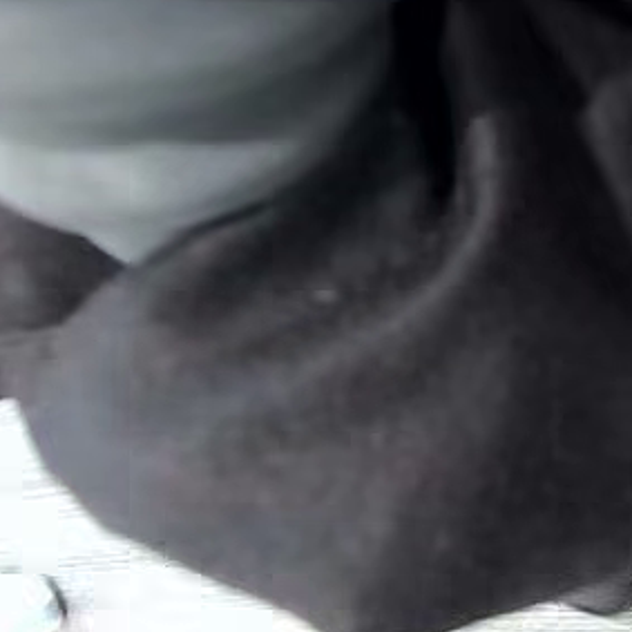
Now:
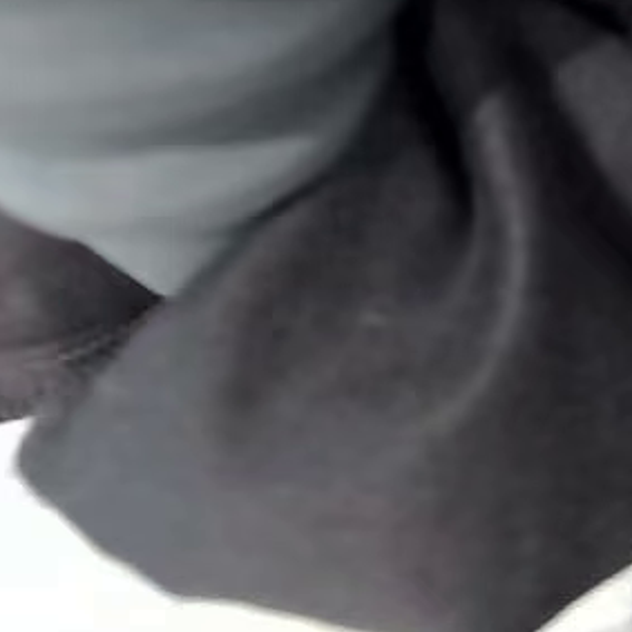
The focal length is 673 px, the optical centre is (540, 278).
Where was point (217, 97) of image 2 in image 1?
moved
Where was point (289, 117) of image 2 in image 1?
moved
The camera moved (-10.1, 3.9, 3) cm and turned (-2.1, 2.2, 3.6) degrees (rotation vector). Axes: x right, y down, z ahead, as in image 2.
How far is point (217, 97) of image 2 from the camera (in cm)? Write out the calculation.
Same point in image 1: it moved, so can't triangulate
Depth ≈ 7.0 cm
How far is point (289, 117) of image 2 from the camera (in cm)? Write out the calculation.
Same point in image 1: it moved, so can't triangulate
Depth ≈ 7.5 cm
